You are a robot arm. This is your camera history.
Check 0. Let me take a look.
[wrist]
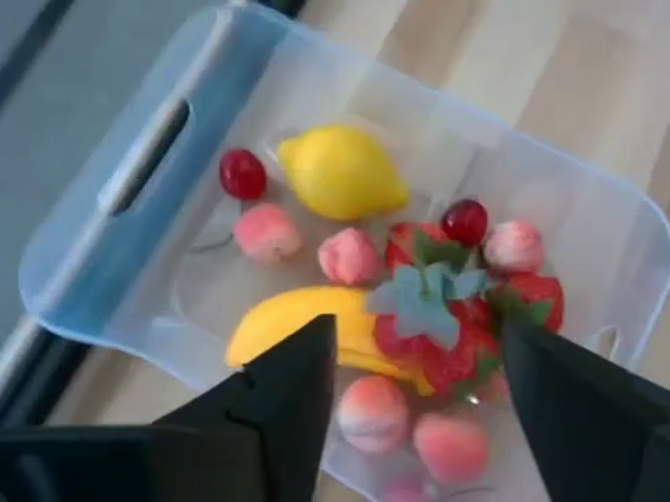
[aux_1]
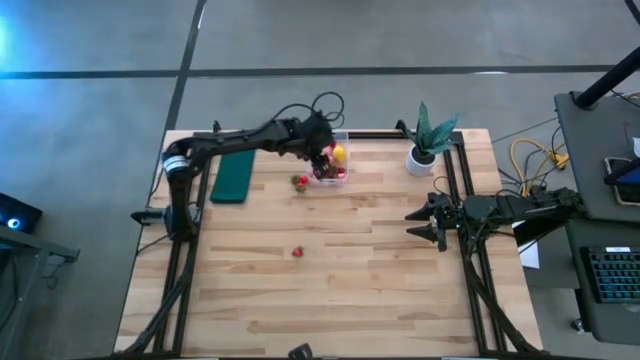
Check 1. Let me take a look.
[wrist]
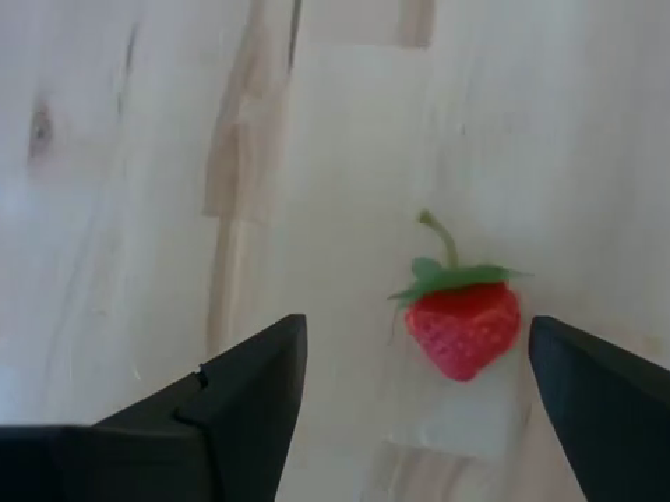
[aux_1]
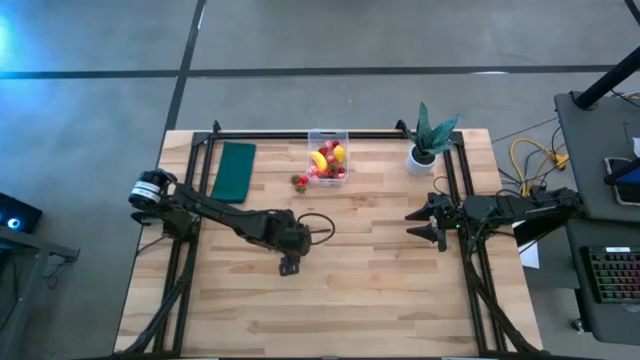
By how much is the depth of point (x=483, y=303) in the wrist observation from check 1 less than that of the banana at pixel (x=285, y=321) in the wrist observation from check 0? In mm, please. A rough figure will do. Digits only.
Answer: 75
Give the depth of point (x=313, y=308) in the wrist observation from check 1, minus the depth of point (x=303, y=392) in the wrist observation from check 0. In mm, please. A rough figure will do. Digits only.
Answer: 76
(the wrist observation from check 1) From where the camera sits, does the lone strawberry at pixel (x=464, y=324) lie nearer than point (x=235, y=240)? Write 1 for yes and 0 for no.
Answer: 1
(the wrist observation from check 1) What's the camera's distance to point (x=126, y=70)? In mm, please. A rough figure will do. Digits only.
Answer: 165
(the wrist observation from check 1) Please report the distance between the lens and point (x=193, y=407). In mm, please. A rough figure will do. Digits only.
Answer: 65
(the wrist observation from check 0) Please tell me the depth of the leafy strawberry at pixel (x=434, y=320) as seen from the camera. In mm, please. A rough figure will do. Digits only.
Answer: 172
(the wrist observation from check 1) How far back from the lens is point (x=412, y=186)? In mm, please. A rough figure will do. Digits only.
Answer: 148
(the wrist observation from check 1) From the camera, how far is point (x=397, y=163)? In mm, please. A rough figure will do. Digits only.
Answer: 149
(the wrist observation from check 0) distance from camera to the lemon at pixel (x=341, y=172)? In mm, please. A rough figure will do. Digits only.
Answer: 200
